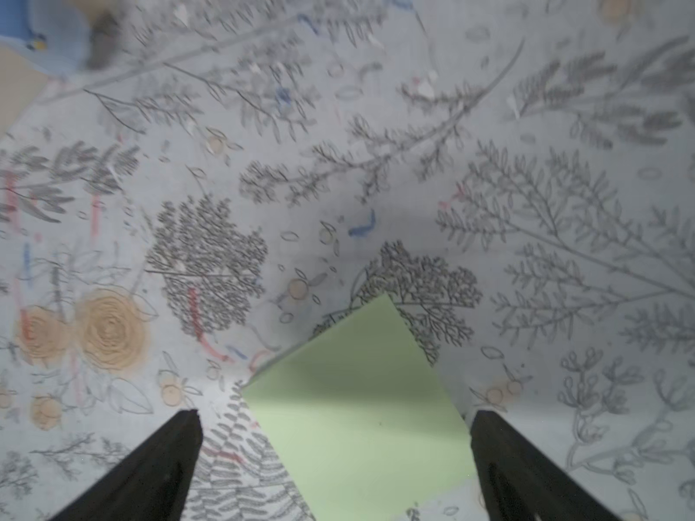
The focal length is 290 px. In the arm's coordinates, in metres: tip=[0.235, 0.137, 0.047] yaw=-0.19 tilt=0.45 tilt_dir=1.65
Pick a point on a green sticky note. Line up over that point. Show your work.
Green sticky note: at (364, 427)
Where the gripper would land: (345, 389)
Gap right in the image ~ 0.008 m
Gap up in the image ~ -0.015 m
Image right, in the arm's axes = (cos(yaw), sin(yaw)) = (cos(-0.19), sin(-0.19)) = (0.982, -0.189)
Image up, in the arm's axes = (-sin(yaw), cos(yaw)) = (0.189, 0.982)
Move = gap right * image right + gap up * image up = 0.008 * (0.982, -0.189) + (-0.015) * (0.189, 0.982) = (0.005, -0.016) m
New position = tip + move = (0.235, 0.137) + (0.005, -0.016) = (0.240, 0.121) m
Length of the move = sqrt(0.005**2 + (-0.016)**2) = 0.017 m
Lined up before moving (within 0.02 m)? 0.017 < 0.02, so yes
